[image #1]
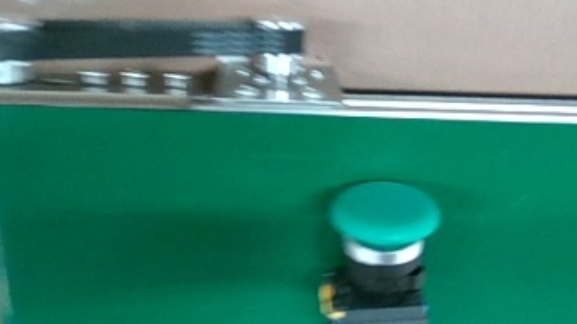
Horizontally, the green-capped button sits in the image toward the right.
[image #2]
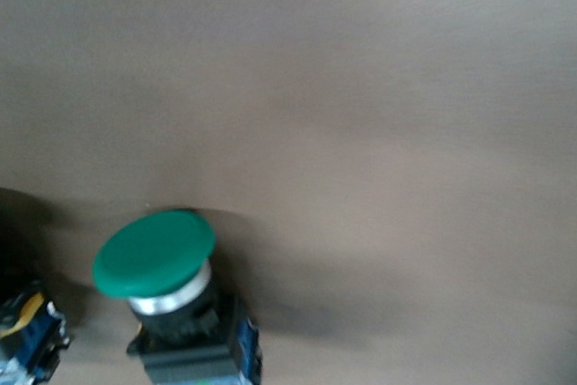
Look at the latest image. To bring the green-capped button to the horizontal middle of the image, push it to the right.
